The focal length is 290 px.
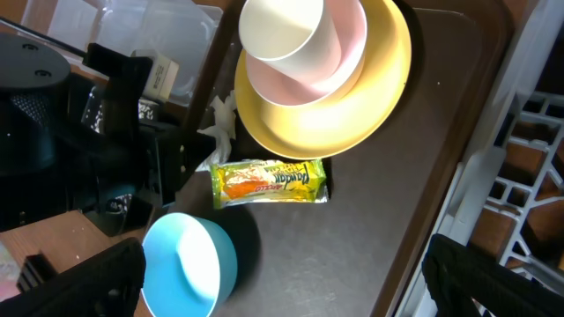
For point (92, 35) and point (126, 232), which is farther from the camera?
point (92, 35)

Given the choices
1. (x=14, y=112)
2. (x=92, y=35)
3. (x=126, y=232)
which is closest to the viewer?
(x=14, y=112)

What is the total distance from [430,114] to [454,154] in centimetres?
3.9

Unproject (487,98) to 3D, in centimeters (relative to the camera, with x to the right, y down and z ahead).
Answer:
(16.3, -4.6, 22.2)

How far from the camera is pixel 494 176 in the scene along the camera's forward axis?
0.142m

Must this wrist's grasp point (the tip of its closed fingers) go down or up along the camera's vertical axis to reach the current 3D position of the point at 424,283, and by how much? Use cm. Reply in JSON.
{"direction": "down", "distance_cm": 5.0}

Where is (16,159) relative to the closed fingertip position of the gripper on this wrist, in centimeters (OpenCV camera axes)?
(-14.8, -3.3, 6.5)

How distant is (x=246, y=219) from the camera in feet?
1.053

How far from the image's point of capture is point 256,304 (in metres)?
0.302

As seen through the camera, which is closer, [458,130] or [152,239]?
[458,130]

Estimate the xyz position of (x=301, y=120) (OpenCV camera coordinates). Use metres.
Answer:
(0.024, -0.039, 0.301)

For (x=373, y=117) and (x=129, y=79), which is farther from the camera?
(x=373, y=117)

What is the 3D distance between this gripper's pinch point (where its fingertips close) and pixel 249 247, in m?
0.231

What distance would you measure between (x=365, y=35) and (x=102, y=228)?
395 millimetres

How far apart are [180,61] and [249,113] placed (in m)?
0.160

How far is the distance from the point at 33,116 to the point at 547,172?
32.3 centimetres

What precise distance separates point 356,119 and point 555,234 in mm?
166

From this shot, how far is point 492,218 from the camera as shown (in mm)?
212

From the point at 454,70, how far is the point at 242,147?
22.1cm

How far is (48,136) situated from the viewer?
0.546 feet

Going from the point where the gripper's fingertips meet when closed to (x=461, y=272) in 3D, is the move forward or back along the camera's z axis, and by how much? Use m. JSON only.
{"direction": "back", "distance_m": 0.018}

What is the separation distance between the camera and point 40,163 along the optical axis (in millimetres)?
173

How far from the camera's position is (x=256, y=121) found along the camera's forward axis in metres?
0.320

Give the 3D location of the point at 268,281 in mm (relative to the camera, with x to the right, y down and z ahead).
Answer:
(-12, 130, 298)

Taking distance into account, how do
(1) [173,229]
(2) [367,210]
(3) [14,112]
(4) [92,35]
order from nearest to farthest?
(3) [14,112] → (2) [367,210] → (1) [173,229] → (4) [92,35]

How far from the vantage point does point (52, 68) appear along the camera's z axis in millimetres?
167

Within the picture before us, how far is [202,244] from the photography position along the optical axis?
33.4 centimetres
